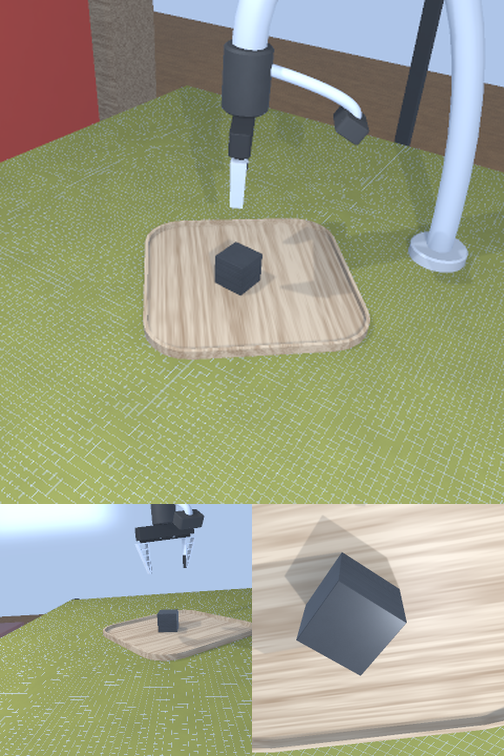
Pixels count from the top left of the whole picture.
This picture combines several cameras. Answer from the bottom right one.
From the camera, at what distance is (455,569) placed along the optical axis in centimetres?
26.0

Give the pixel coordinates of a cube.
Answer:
(352, 615)

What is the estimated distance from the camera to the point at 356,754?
0.353 meters

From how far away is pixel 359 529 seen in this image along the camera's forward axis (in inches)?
9.57

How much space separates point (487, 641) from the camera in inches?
11.46

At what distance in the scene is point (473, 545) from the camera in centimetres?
25.2

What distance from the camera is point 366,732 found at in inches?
13.00

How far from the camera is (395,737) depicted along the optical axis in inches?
12.79
